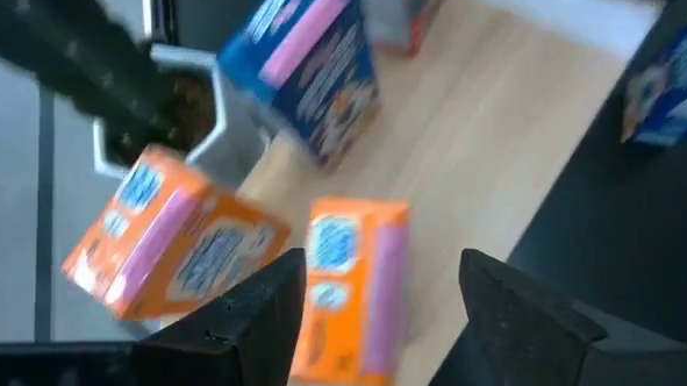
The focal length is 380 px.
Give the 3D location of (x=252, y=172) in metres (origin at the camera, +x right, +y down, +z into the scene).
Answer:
(-0.072, -0.016, 0.301)

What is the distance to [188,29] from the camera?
0.528 m

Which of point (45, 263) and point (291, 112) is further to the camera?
point (45, 263)

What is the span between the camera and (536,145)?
10.35 inches

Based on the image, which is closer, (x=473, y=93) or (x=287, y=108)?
(x=287, y=108)

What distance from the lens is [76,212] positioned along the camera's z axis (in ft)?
4.796

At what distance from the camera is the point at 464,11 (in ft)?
0.982

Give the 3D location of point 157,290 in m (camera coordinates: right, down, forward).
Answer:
(-0.087, 0.046, 0.177)

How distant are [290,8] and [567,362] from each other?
17.7 centimetres

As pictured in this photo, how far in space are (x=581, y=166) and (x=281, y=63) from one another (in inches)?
13.91

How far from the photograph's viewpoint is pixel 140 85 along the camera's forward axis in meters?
0.278

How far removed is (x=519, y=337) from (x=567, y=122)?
0.238 m

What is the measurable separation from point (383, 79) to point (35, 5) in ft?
0.708

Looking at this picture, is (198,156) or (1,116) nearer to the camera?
(198,156)

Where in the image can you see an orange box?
(352, 291)

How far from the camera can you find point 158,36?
516 millimetres

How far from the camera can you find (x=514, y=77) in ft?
0.915

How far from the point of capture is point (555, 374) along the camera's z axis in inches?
2.52
